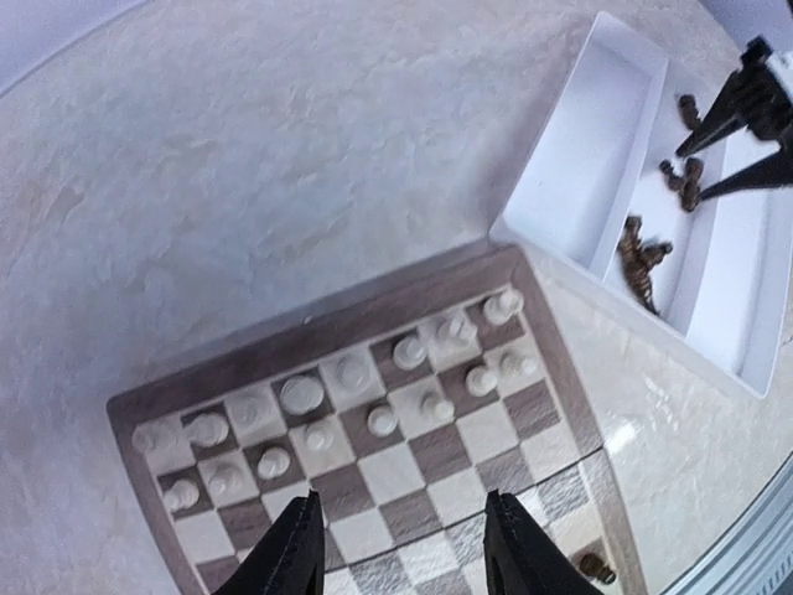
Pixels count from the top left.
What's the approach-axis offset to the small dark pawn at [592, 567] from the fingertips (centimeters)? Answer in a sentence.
Counting only the direction the gripper points, the small dark pawn at [592, 567] is ahead of the jaw tips by 6.4 centimeters.

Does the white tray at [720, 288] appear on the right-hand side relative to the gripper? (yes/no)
Yes

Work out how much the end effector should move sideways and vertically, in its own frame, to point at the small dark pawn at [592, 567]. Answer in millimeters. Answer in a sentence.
To center the small dark pawn at [592, 567] on the tool axis, the gripper moves 124 millimeters right and 167 millimeters down.

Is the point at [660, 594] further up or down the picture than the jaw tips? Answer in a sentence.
In the picture, the point at [660, 594] appears further down.

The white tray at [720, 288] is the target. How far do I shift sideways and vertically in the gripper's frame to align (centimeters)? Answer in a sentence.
The in-plane displacement from the gripper axis to the white tray at [720, 288] amounts to 27.8 centimeters right and 4.0 centimeters down.

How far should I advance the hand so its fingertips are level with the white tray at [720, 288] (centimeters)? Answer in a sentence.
In the gripper's forward direction, the gap from the tips to the white tray at [720, 288] measures 21.6 centimeters.

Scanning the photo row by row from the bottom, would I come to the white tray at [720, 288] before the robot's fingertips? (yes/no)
No.

